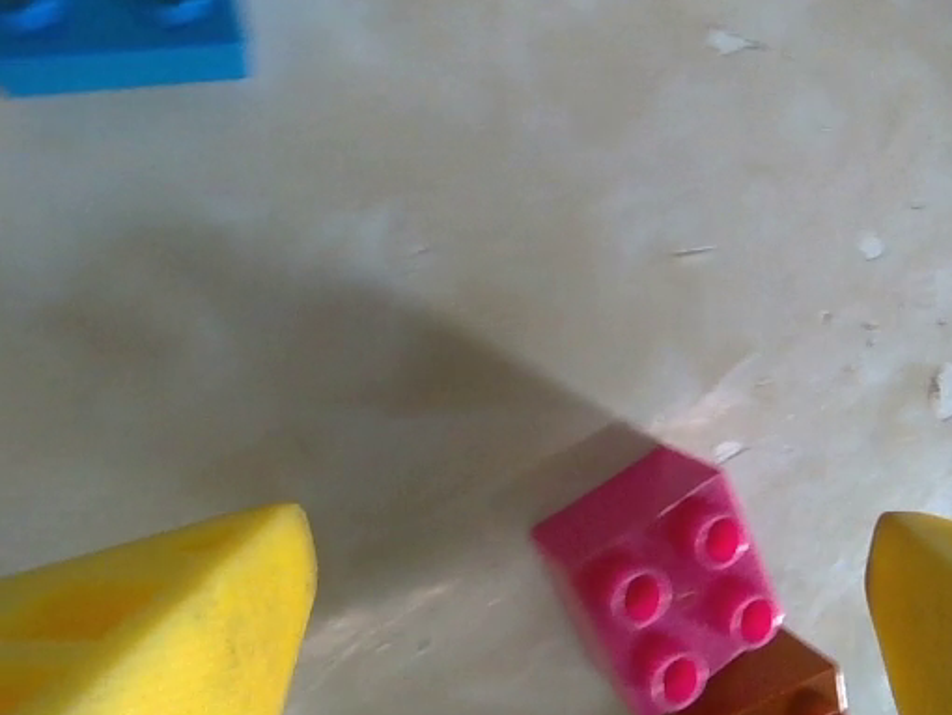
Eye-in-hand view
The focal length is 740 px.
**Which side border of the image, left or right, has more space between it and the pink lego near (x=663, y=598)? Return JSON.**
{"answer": "left"}

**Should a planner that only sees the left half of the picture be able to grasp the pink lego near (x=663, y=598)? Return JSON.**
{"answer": "no"}

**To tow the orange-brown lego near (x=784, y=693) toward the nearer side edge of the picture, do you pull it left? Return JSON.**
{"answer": "no"}

